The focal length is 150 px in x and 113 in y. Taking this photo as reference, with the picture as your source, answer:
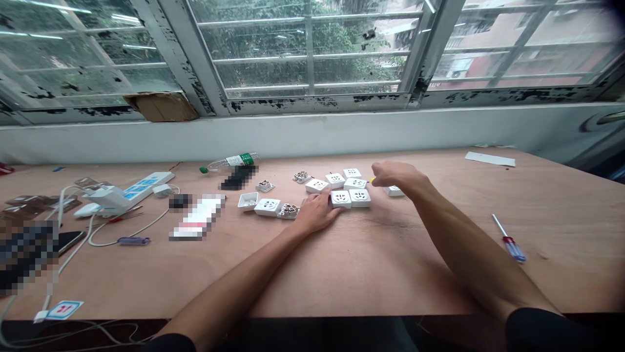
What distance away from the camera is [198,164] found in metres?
0.690

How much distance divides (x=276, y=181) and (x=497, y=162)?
2.625 feet

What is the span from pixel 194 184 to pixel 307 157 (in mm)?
454

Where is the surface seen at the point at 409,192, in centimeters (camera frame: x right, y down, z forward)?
(15.9, 3.5, 24.9)

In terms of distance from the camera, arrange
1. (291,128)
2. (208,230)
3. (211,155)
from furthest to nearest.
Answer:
1. (211,155)
2. (291,128)
3. (208,230)

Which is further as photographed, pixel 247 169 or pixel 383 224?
pixel 247 169

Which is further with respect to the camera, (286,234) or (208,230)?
(208,230)

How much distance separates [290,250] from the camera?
0.948 feet

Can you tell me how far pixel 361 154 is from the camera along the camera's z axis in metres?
0.706

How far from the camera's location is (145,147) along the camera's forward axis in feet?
2.205

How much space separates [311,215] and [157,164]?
2.689 feet

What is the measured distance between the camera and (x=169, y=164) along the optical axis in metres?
0.693

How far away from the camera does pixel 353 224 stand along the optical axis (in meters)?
0.357

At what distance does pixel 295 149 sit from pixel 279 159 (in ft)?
0.314

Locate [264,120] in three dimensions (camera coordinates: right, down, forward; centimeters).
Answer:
(-18.6, -28.7, 59.5)

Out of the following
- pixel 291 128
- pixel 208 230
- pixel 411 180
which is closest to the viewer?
pixel 411 180

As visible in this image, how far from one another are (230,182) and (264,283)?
423mm

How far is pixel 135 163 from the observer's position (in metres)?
0.723

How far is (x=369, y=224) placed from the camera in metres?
0.355

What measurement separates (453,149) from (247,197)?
88.1cm

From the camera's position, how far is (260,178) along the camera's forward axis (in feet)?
1.831

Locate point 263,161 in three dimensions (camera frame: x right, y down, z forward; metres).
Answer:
(-0.217, -0.092, 0.686)
